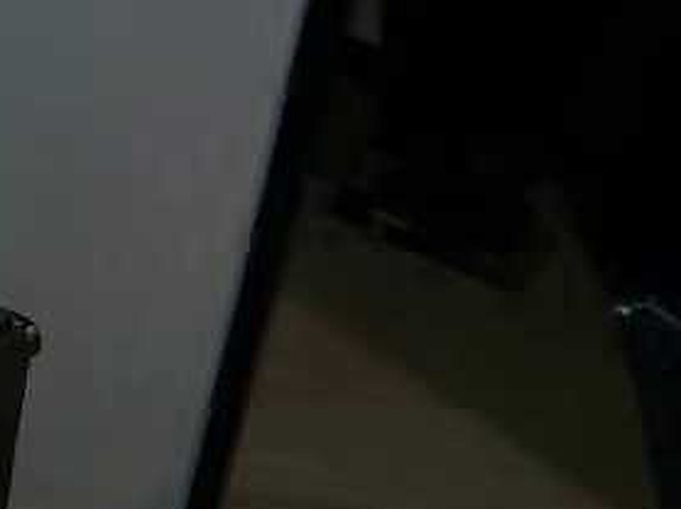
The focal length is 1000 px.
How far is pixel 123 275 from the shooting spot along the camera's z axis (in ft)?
2.638

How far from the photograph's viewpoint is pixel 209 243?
798mm

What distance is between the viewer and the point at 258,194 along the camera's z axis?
77.5 centimetres

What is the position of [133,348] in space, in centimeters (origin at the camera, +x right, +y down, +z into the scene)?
(-17.6, 7.9, 84.5)

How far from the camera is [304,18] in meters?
0.699

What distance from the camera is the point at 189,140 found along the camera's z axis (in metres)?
0.744

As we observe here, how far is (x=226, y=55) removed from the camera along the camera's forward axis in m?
0.709

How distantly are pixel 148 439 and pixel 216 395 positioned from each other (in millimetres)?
80

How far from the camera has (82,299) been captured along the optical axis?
0.810 m

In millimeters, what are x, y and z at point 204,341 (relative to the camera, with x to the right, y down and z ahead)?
(-116, 73, 852)

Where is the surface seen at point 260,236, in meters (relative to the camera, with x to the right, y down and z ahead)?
(-0.064, -0.015, 0.793)

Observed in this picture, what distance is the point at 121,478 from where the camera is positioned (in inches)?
36.55

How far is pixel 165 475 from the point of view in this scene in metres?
0.933
